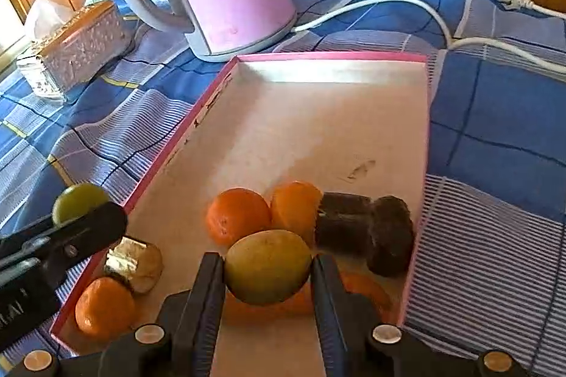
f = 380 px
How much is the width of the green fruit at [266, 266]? Around 0.027 m across.
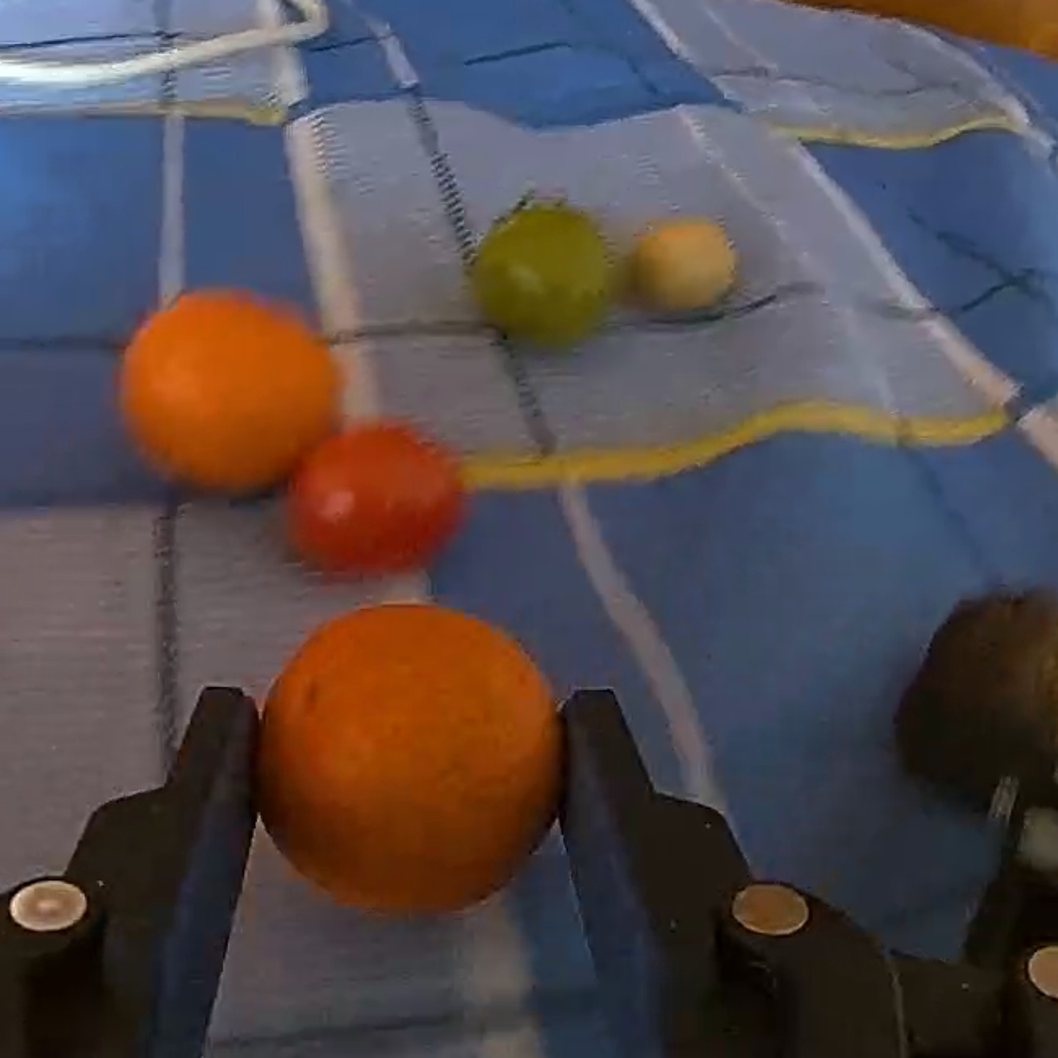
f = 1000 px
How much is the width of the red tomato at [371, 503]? Around 0.030 m across.
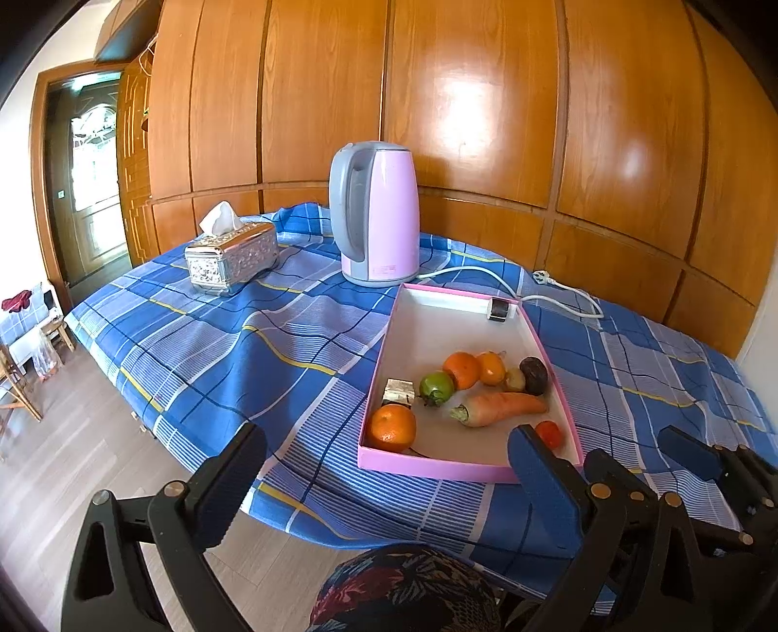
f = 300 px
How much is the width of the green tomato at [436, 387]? Around 0.033 m across.
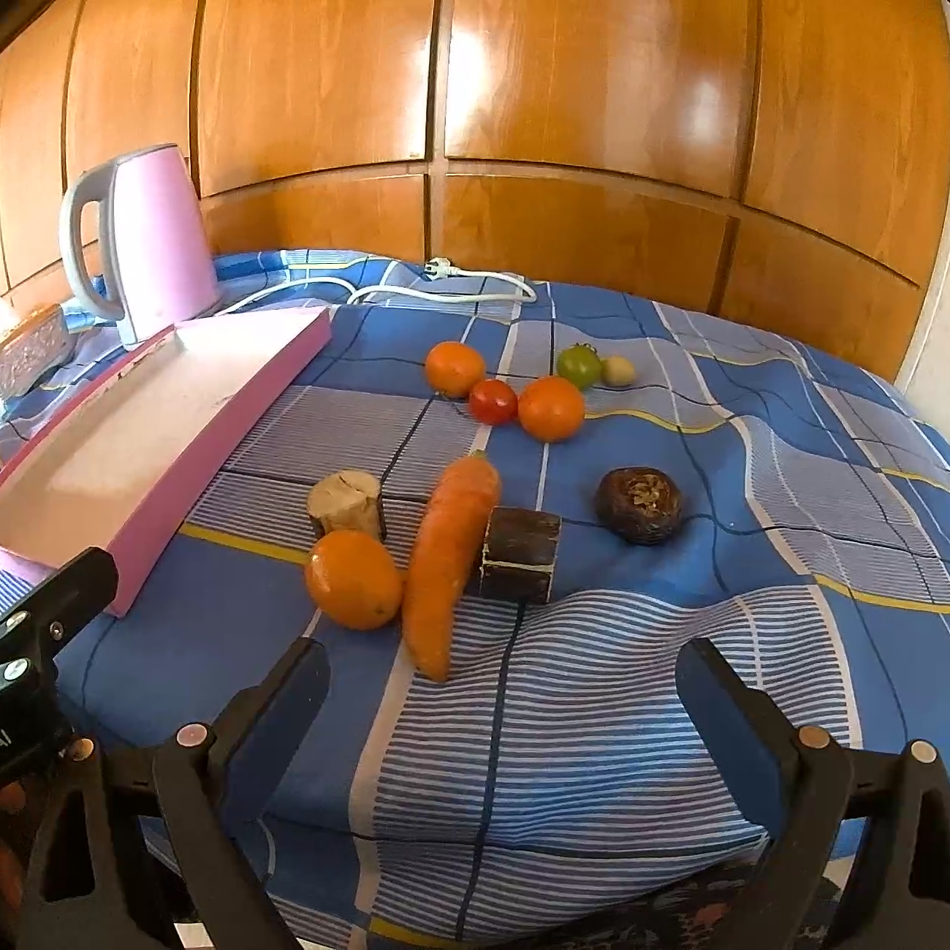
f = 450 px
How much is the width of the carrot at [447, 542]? Around 0.024 m across.
